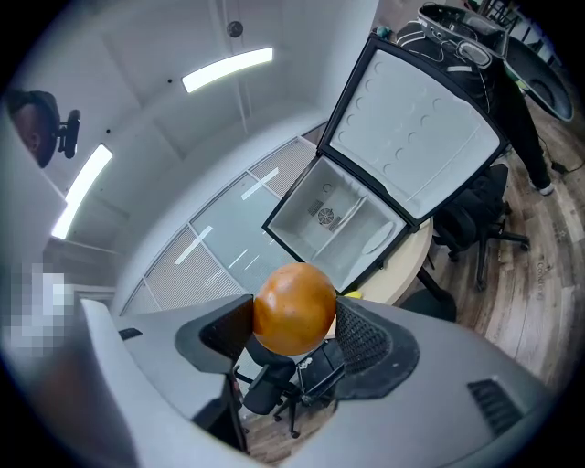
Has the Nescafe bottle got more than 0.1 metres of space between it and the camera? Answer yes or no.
no Nescafe bottle in this image
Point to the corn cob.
corn cob not found
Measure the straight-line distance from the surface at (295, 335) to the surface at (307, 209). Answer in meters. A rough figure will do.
0.7 metres
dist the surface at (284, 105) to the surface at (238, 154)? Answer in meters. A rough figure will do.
1.7 metres
